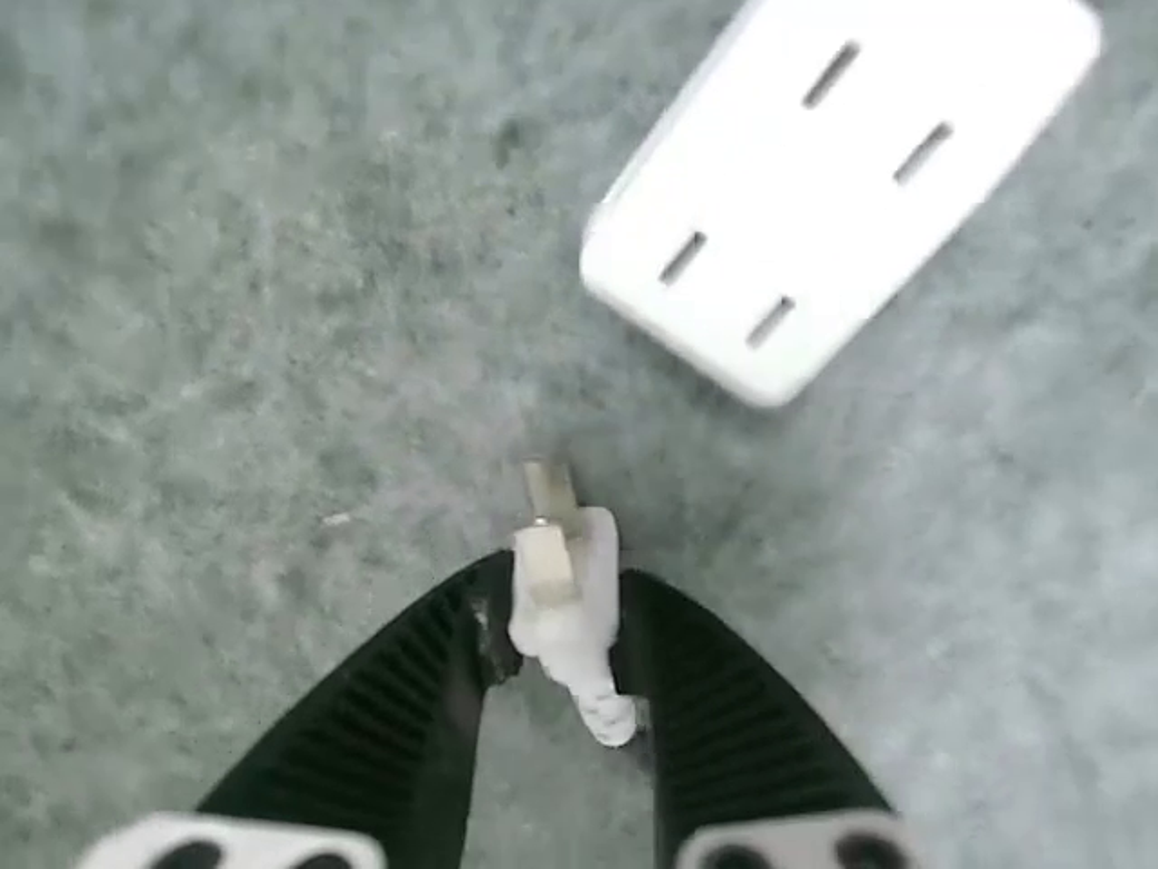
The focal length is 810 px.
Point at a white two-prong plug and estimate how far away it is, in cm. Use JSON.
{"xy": [567, 625], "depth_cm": 10.9}
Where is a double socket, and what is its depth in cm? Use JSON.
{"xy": [842, 180], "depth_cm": 8.3}
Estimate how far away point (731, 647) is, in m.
0.104
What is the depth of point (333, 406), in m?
0.115
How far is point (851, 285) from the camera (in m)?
0.088
